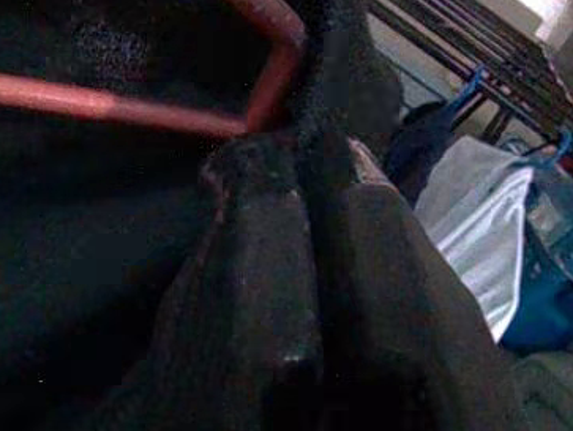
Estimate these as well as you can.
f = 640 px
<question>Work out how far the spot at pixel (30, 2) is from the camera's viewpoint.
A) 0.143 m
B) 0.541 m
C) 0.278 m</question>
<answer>A)</answer>
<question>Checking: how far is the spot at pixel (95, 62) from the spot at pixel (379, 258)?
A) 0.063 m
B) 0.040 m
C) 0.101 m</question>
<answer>C)</answer>
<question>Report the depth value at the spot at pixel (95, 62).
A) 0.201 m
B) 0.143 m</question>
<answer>B)</answer>
